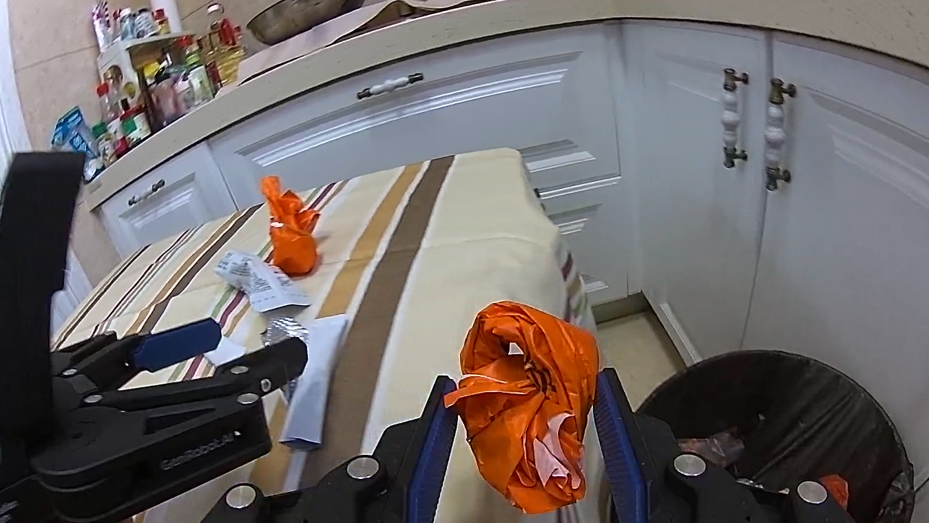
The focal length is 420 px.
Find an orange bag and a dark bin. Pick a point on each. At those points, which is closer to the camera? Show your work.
Orange bag: at (524, 404), depth ≈ 10.5 cm
Dark bin: at (788, 420), depth ≈ 35.7 cm
Compare the depths: 10.5 < 35.7
Closer: orange bag
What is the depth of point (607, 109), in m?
0.743
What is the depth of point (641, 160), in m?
0.772
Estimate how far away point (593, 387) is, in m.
0.110
